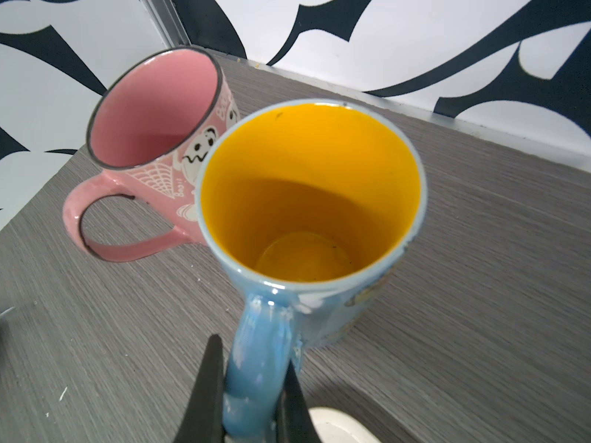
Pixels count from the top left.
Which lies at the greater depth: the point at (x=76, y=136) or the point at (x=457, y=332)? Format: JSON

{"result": "point at (x=76, y=136)"}

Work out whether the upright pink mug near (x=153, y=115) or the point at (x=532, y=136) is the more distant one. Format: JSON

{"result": "point at (x=532, y=136)"}

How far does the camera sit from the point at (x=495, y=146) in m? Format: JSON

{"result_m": 0.228}

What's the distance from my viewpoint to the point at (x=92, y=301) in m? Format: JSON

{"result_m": 0.218}

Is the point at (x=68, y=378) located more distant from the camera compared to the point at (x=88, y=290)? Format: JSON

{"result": false}

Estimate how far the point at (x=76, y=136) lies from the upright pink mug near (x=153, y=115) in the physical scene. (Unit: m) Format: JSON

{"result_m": 0.326}

